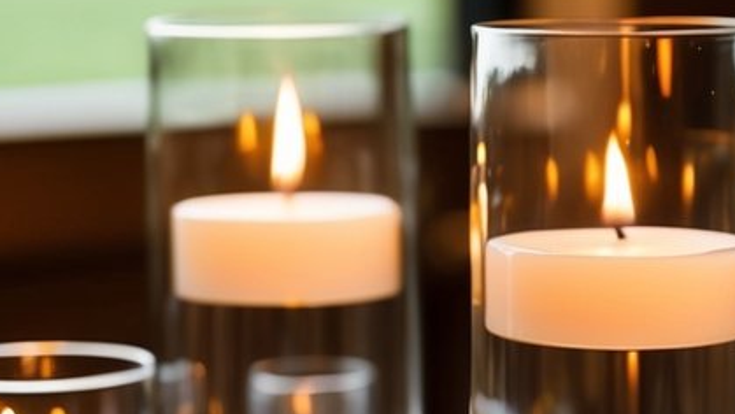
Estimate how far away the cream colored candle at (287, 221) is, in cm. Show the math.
Opposite edges: (287, 75), (287, 308)
Physical size ≈ 10.3 cm
Size in the image = 308 − 75 = 233 px
Focal length ≈ 2430 px
Distance = focal length × physical size / size in the image = 2430 × 10.3 / 233 = 107.4 cm
